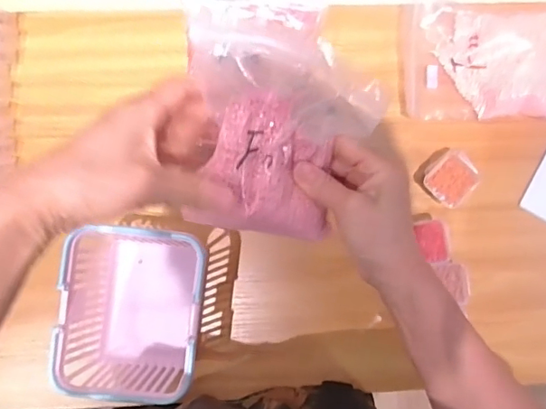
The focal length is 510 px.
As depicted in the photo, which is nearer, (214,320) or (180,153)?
(180,153)

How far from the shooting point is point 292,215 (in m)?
0.381

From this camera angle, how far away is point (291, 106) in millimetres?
352

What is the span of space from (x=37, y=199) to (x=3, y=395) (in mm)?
388

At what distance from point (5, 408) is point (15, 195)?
403 millimetres

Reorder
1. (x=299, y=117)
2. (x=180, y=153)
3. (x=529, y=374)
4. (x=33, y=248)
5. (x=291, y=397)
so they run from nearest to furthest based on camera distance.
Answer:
1. (x=33, y=248)
2. (x=299, y=117)
3. (x=180, y=153)
4. (x=291, y=397)
5. (x=529, y=374)

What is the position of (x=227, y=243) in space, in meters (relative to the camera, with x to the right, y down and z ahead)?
(-0.049, 0.043, 0.572)

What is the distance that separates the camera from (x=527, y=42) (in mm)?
511

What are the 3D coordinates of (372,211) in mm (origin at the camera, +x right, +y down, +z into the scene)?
(73, 5, 363)

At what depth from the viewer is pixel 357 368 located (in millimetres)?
537

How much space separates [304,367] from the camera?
1.811ft

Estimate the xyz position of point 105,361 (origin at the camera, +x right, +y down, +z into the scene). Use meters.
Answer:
(-0.173, 0.164, 0.551)

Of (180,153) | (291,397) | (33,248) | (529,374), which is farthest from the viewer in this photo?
(529,374)

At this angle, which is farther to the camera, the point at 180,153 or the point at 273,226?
the point at 180,153

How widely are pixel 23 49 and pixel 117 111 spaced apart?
12.53 inches

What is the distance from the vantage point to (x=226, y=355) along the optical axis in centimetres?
55.9

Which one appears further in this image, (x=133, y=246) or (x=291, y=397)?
(x=133, y=246)

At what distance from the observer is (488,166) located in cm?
54.5

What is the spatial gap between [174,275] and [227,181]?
242mm

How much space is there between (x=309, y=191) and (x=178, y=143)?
0.113 metres

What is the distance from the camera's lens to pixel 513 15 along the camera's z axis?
530 millimetres

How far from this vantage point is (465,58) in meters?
0.535

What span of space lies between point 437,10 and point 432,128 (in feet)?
0.421
